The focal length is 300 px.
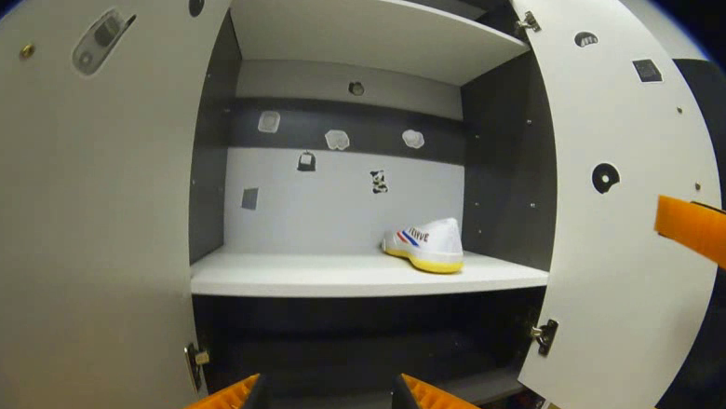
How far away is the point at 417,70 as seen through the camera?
1.928 ft

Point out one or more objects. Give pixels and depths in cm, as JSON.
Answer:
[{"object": "shoe cabinet", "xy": [350, 32], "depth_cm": 44.9}]

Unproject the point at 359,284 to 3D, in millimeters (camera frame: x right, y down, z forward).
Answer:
(-2, 89, 284)

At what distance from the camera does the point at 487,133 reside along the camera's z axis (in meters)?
0.55

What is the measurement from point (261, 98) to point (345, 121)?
0.17m

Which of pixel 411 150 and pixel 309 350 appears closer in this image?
pixel 309 350

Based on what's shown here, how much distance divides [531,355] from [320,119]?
1.900ft

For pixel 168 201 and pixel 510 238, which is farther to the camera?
pixel 510 238

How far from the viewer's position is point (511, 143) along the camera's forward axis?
0.48 m

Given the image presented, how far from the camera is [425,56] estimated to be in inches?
20.56

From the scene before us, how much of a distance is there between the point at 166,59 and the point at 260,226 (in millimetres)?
414

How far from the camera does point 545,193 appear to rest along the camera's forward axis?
0.39m

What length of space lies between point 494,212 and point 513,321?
0.23m

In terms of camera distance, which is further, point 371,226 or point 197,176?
point 371,226

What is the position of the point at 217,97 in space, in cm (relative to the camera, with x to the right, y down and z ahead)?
(-20.8, -19.1, 38.0)

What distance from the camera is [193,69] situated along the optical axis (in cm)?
21.2

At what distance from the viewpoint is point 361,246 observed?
1.902 ft

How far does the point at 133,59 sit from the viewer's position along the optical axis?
113mm
